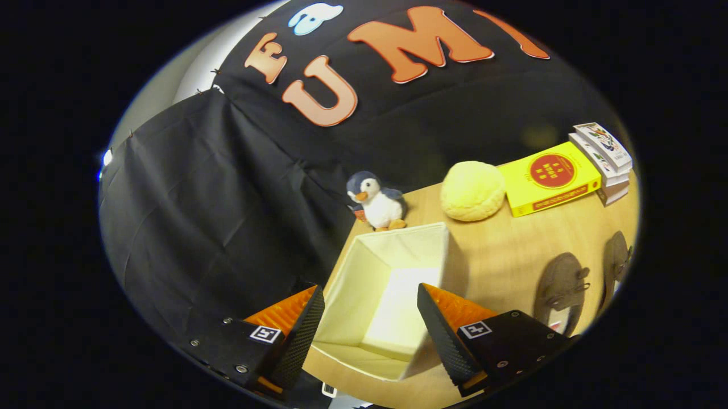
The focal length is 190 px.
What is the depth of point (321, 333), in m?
0.25
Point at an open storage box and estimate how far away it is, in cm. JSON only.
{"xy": [398, 250], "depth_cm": 34.6}
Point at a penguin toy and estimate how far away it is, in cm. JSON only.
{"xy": [375, 200], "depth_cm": 50.8}
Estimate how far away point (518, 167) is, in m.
0.35
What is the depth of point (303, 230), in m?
0.92
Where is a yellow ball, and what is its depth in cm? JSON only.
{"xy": [472, 190], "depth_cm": 33.5}
